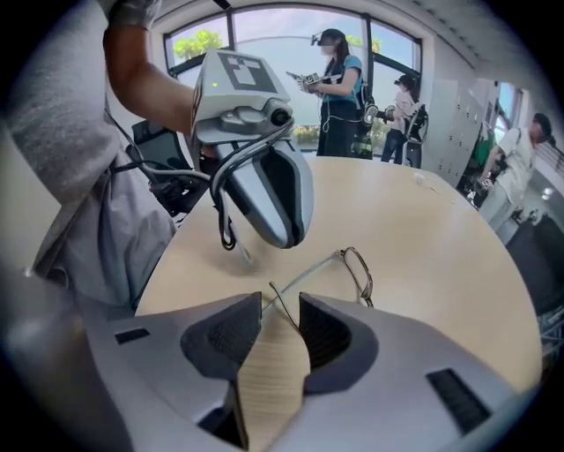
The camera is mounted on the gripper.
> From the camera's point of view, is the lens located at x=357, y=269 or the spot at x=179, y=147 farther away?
spot at x=179, y=147
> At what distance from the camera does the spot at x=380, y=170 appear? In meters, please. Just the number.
0.383
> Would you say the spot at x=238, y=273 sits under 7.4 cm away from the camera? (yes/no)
no
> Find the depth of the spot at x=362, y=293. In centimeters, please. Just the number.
13.9
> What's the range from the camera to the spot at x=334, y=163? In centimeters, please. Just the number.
41.9
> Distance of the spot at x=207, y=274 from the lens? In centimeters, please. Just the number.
16.5
